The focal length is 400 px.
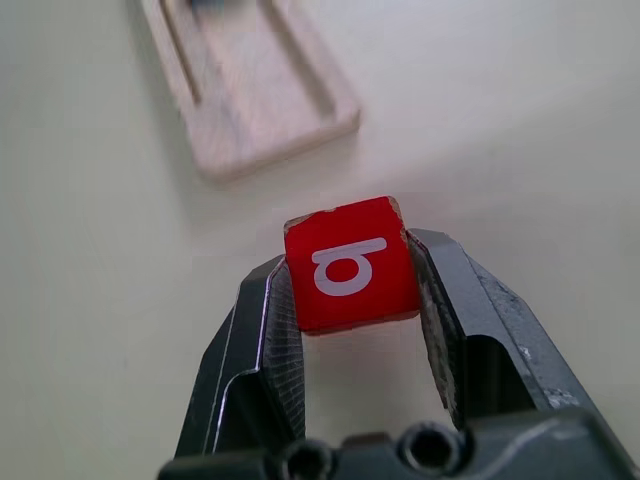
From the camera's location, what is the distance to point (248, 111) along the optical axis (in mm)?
144

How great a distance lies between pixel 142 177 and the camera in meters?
0.14

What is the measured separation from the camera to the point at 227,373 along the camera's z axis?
0.208 feet

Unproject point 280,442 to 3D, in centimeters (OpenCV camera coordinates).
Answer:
(-0.6, 3.6, 6.9)

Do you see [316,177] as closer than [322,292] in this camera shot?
No

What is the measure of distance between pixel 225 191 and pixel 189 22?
0.08 metres

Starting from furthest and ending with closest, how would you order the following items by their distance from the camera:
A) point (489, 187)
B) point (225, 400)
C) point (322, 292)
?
point (489, 187) → point (322, 292) → point (225, 400)

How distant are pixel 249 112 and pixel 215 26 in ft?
0.16

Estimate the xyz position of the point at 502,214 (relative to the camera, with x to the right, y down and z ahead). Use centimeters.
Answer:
(6.2, -0.8, 12.9)

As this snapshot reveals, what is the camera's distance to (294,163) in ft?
0.45

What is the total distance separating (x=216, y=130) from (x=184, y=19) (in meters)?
0.06

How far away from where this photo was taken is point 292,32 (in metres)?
0.16

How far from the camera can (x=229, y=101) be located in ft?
0.48

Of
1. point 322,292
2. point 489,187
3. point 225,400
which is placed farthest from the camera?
point 489,187

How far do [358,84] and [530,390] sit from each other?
0.13m

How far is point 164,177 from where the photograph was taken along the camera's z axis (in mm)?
141

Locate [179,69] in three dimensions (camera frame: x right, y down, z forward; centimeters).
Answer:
(-5.2, -6.6, 15.0)

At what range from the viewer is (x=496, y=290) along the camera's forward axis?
0.224 ft

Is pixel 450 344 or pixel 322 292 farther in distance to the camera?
pixel 322 292

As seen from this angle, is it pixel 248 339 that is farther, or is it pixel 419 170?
pixel 419 170

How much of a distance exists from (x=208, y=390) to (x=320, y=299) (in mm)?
40

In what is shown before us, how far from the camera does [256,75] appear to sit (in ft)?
0.50

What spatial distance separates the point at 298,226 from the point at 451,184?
0.06 meters
